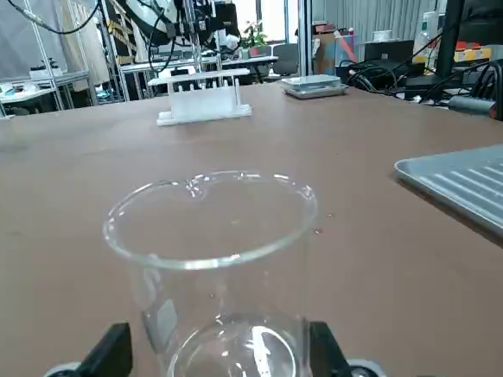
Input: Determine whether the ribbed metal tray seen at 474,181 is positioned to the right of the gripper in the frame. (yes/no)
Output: yes
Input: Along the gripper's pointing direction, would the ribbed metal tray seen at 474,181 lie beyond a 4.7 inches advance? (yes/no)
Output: yes
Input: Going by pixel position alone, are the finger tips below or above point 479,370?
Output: above
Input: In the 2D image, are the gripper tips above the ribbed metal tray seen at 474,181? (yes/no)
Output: no
